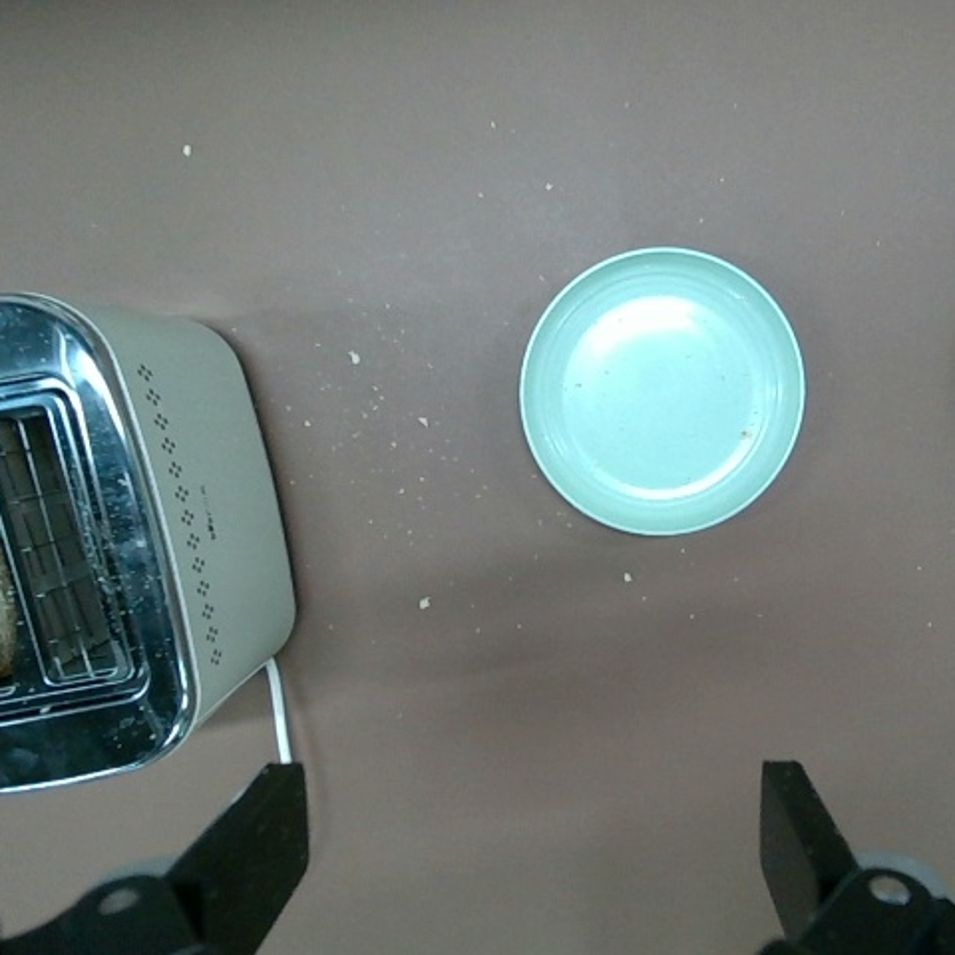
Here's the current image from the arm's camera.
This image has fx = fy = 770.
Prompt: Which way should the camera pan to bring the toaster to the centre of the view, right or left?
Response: Left.

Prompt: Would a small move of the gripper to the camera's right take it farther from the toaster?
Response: Yes.

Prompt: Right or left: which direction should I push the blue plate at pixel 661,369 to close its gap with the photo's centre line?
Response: Left.

